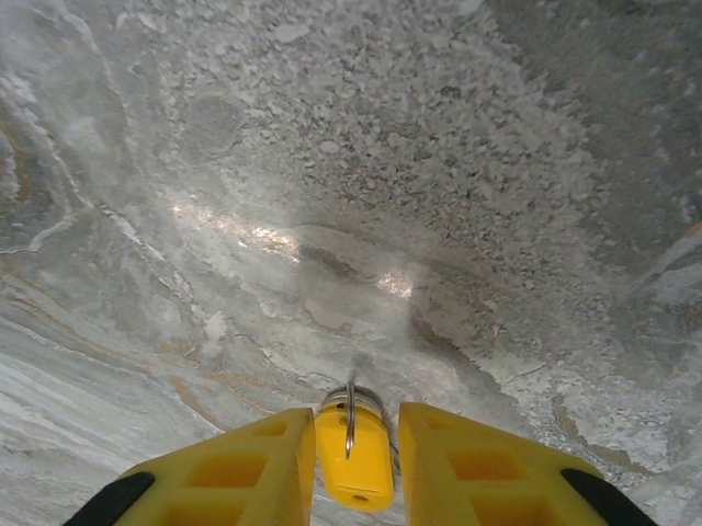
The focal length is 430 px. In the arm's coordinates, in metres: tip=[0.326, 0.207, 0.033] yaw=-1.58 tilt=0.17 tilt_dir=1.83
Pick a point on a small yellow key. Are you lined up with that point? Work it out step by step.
Small yellow key: pixel (353, 455)
Where the gripper would land: (368, 367)
Offset right in the image ≈ -0.004 m
Offset up in the image ≈ -0.030 m
Image right, in the arm's axes = (cos(yaw), sin(yaw)) = (cos(-1.58), sin(-1.58)) = (-0.009, -1.000)
Image up, in the arm's axes = (-sin(yaw), cos(yaw)) = (1.000, -0.009)
Move = offset right * image right + offset up * image up = -0.004 * (-0.009, -1.000) + (-0.030) * (1.000, -0.009) = (-0.030, 0.004) m
Target = tip + move = (0.326, 0.207) + (-0.030, 0.004) = (0.296, 0.211) m
Distance to move = sqrt((-0.030)^2 + 0.004^2) = 0.030 m
Lined up (within 0.02 m)? 0.030 >= 0.02, so no
